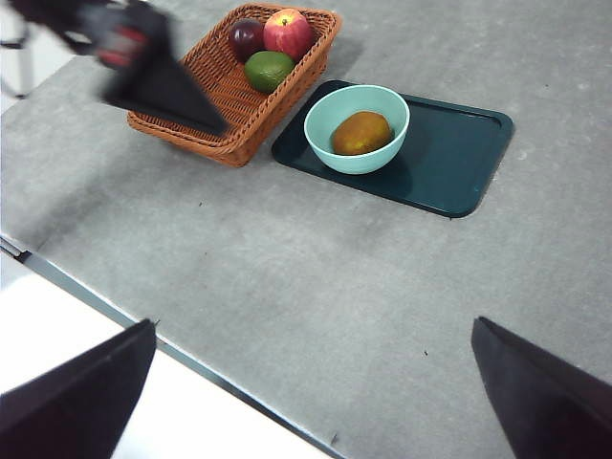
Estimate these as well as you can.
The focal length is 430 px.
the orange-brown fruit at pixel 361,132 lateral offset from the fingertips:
right: 2.2 in
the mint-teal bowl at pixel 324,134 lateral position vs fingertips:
right: 0.5 in
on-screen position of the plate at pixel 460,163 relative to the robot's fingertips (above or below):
above
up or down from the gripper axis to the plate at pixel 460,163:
down
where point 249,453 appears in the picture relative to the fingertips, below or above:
below
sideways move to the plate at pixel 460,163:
right: 6.6 in
